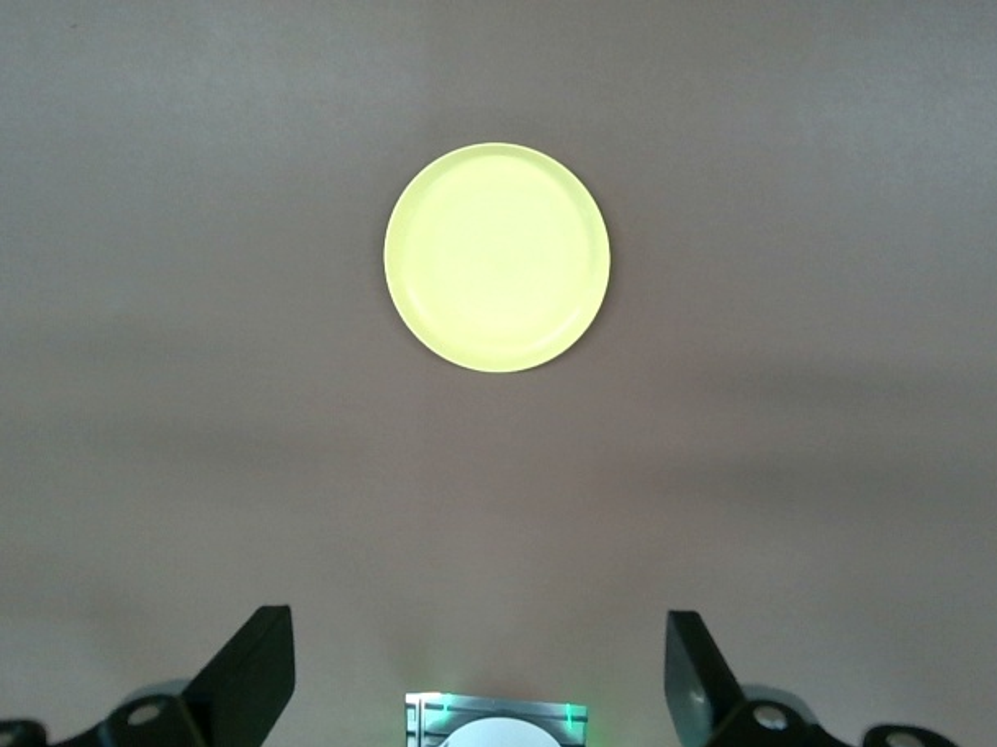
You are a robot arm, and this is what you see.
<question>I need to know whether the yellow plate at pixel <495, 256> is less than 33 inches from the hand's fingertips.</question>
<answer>Yes</answer>
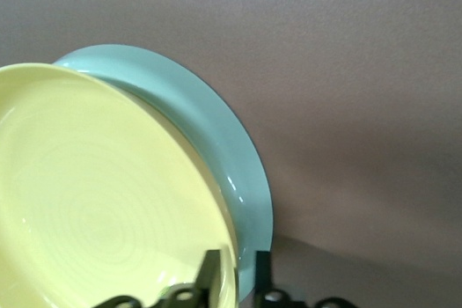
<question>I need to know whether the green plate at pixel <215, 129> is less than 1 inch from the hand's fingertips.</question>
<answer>No</answer>
